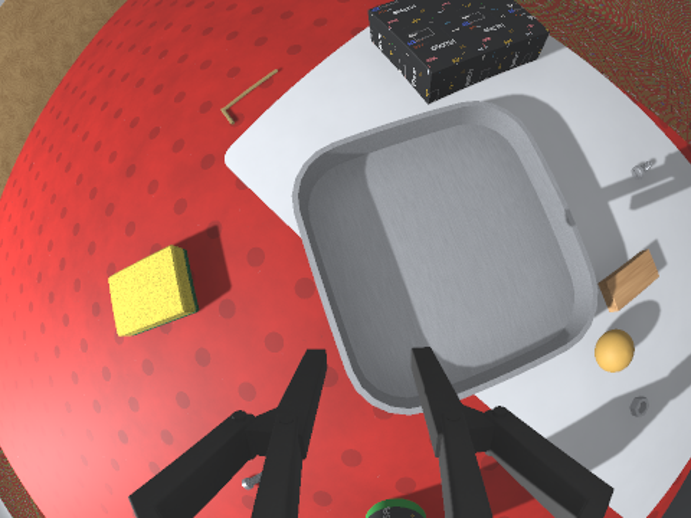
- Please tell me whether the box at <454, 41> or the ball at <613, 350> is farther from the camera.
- The box
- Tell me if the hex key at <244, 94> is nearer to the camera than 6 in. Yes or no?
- No
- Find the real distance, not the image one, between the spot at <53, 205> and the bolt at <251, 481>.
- 19.5 in
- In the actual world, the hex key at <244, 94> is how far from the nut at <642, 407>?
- 21.8 in
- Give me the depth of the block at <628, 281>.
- 8.7 in
